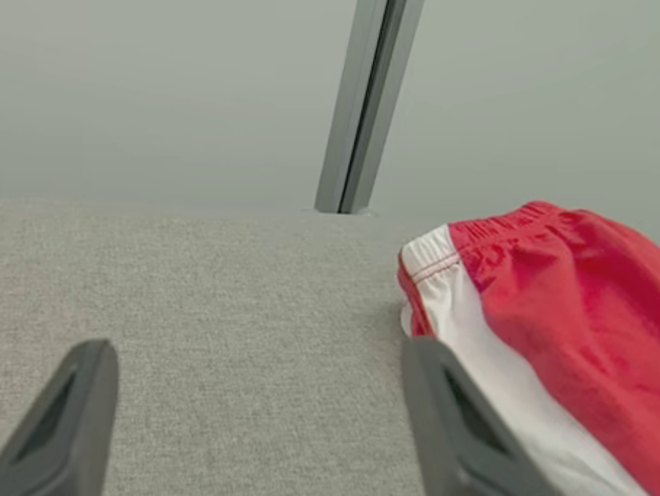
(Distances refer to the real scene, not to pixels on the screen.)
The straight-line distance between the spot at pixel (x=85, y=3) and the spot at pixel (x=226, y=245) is 0.343 m.
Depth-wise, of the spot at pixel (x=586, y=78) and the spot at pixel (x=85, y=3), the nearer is the spot at pixel (x=85, y=3).
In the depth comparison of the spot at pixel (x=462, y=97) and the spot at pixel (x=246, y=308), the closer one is the spot at pixel (x=246, y=308).
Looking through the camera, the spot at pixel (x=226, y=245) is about 0.390 m away.
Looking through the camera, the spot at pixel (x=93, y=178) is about 0.692 m away.
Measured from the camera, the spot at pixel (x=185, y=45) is 0.655 m away.
